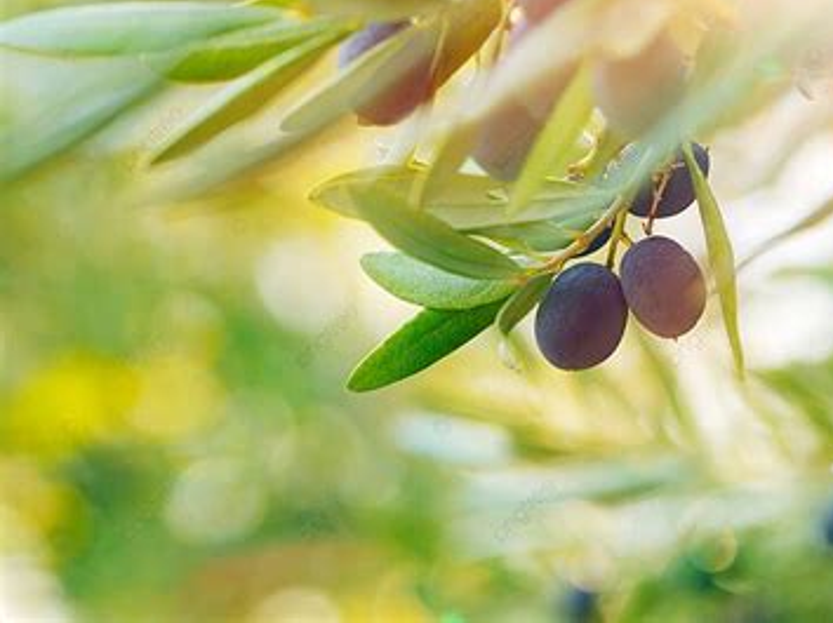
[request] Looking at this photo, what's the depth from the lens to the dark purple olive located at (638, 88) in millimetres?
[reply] I'd say 479mm.
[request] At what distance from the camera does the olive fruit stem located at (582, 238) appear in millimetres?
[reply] The camera is 539mm from the olive fruit stem located at (582, 238).
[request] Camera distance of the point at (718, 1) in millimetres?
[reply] About 495mm.
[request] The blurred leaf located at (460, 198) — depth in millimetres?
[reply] Maybe 525mm.
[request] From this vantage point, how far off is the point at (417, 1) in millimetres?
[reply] Looks like 495mm.
